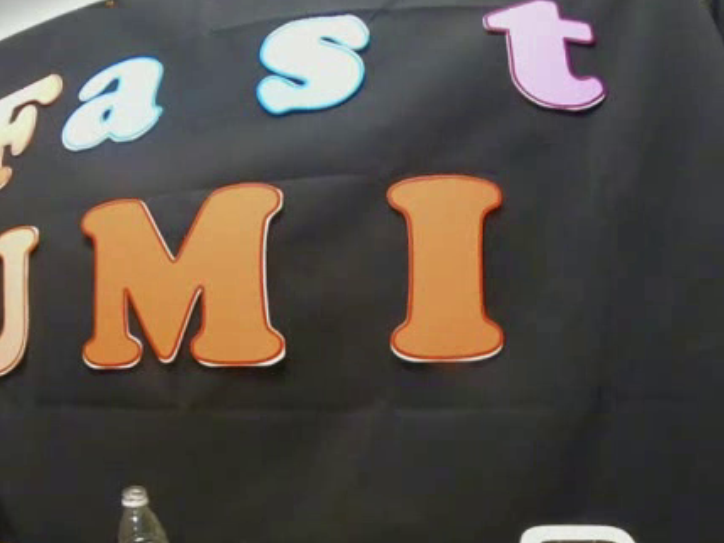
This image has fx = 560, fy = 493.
Input: camera to the spot at pixel 159,341 distance pls
Use a full sentence.
Output: The distance from the camera to the spot at pixel 159,341 is 79 centimeters.
Input: How far is the spot at pixel 5,526 from where the picture was taken? Use a full sentence.
Output: Seen from the camera, the spot at pixel 5,526 lies at a depth of 78 centimeters.
Input: Along the viewing direction, how far away is the spot at pixel 613,203? Use a full sentence.
Output: From where the picture was taken, the spot at pixel 613,203 is about 73 centimeters away.
Input: Say the depth of the spot at pixel 385,444. Use a full sentence.
Output: Measured from the camera, the spot at pixel 385,444 is 72 centimeters away.
Input: How far away does the spot at pixel 645,528 sit from the point where this was shot? Use a full sentence.
Output: In this image, the depth of the spot at pixel 645,528 is roughly 63 centimeters.
Input: Where along the depth axis is the spot at pixel 535,206, counting from the camera? Use a full sentence.
Output: From the lens, the spot at pixel 535,206 is about 75 centimeters away.
Input: is the spot at pixel 373,238 further away than 31 centimeters from cam
Output: Yes
